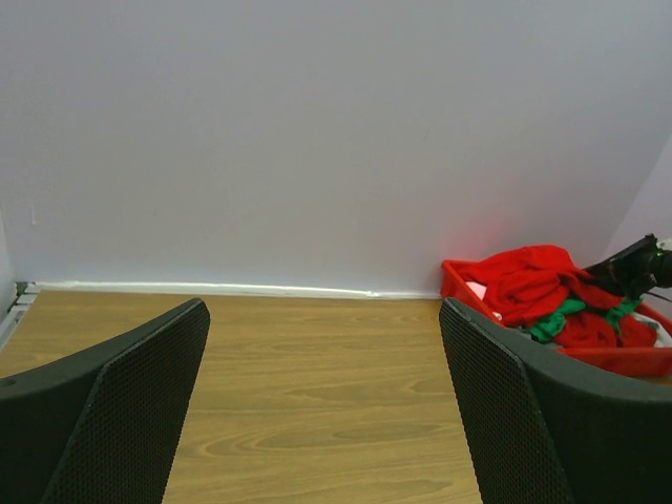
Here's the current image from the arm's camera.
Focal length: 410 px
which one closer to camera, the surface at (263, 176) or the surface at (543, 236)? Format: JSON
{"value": "surface at (263, 176)"}
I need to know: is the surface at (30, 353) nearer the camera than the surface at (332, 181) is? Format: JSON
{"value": true}
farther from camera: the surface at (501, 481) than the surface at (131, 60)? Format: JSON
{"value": false}
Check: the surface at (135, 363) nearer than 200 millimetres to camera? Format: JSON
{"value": true}
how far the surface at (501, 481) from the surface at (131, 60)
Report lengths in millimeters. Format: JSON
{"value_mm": 653}
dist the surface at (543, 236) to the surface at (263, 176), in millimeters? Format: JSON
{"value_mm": 625}
